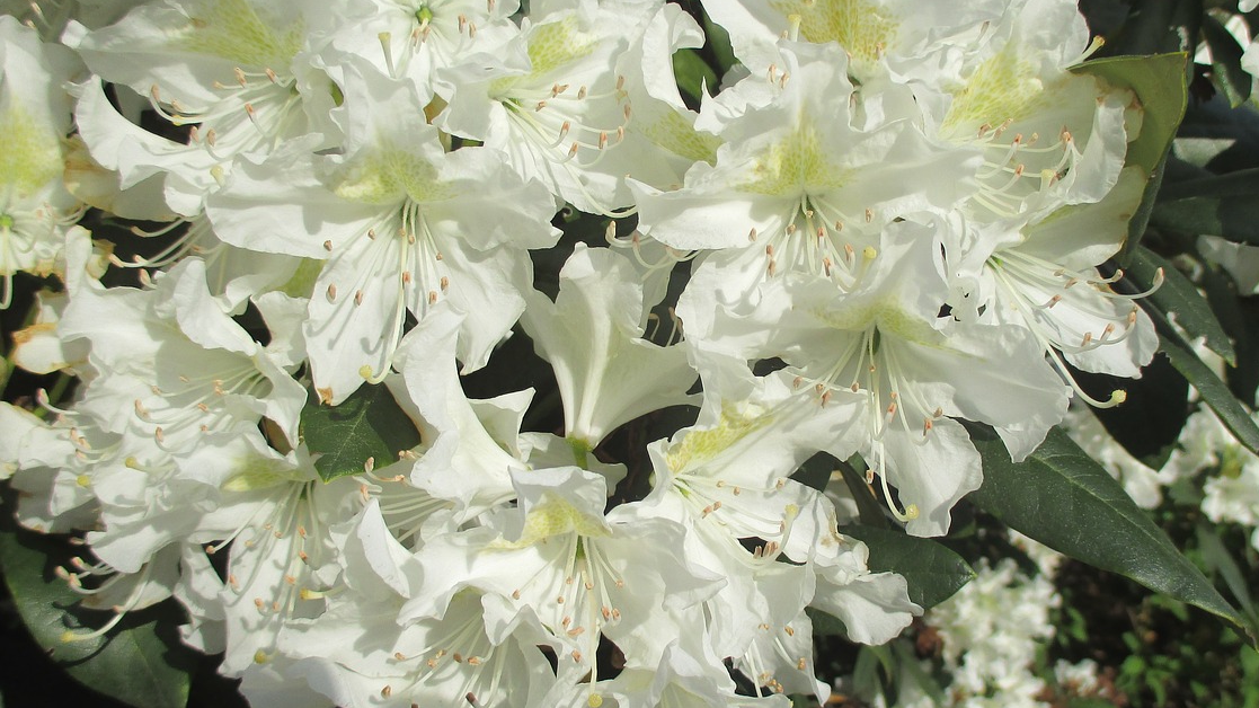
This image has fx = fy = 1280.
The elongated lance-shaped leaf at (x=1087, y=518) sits 12.3 inches from the camera.
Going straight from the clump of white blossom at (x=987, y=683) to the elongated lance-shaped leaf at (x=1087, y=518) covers 14.0 inches.
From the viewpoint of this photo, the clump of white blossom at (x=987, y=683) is 25.3 inches away.
